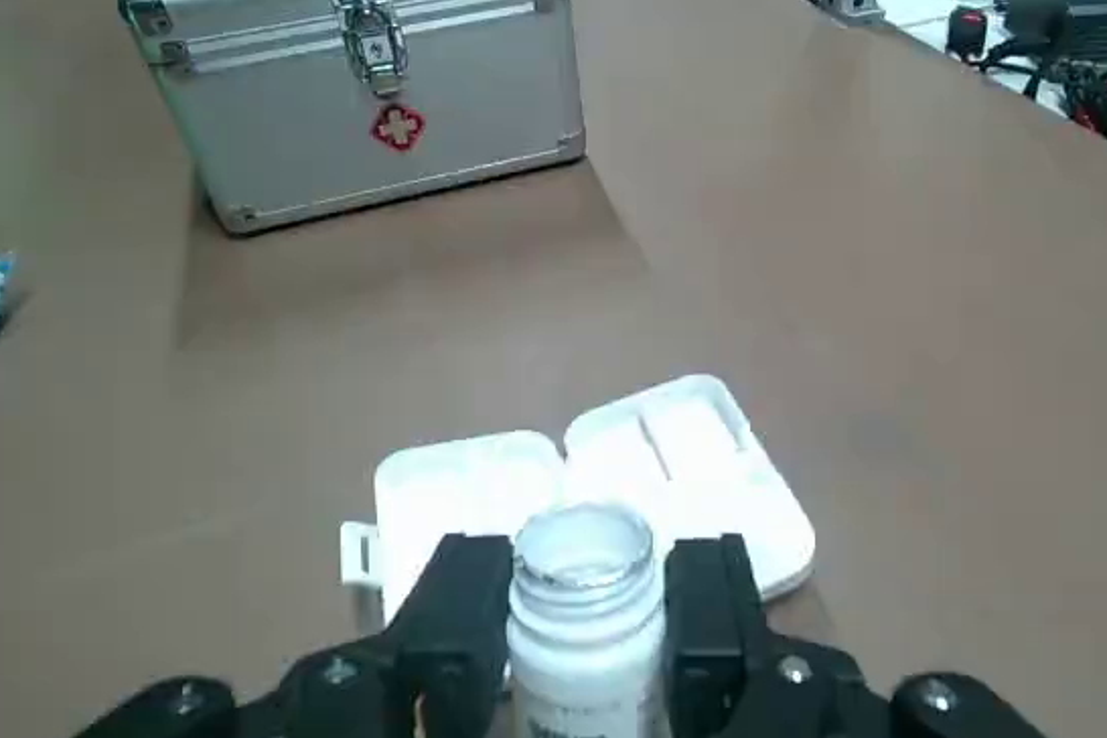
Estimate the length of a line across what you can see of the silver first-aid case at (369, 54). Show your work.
Actual span ≈ 24.1 cm
Opposite edges: (160, 89), (570, 21)
Span in the image = √((570 − 160)² + (89 − 21)²) = 416 px
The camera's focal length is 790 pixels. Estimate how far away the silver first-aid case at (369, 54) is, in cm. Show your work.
Distance from the camera = focal length × actual span ÷ span in the image = 790 × 24.1 ÷ 416 = 45.8 cm
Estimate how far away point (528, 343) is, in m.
0.414
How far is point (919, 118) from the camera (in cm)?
58.7
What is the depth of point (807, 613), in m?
0.286
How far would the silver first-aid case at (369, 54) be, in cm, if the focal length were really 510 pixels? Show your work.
Distance from the camera = focal length × actual span ÷ span in the image = 510 × 24.1 ÷ 416 = 29.5 cm
